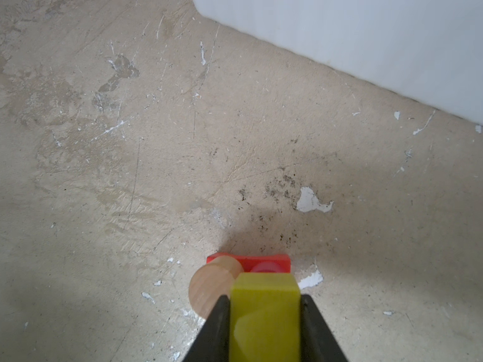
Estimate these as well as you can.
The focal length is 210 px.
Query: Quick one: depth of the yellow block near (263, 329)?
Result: Around 8.3 centimeters
